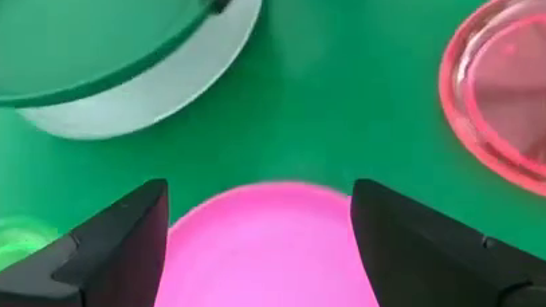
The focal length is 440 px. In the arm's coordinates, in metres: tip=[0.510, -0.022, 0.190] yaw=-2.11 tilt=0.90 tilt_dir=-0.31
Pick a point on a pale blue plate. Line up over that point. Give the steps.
Pale blue plate: pixel (191, 66)
Going straight down, the gripper lands at: (323, 303)
Offset right in the picture: about -0.080 m
Offset up in the picture: about 0.173 m
Picture right, in the arm's axes = (cos(yaw), sin(yaw)) = (cos(-2.11), sin(-2.11)) = (-0.513, -0.858)
Picture up, in the arm's axes = (-sin(yaw), cos(yaw)) = (0.858, -0.513)
Move = offset right * picture right + offset up * picture up = -0.080 * (-0.513, -0.858) + 0.173 * (0.858, -0.513) = (0.189, -0.020) m
Target = tip + move = (0.510, -0.022) + (0.189, -0.020) = (0.699, -0.042) m
Distance to move = sqrt(0.189^2 + (-0.020)^2) = 0.190 m
Lined up already (within 0.02 m)? 0.190 >= 0.02, so no
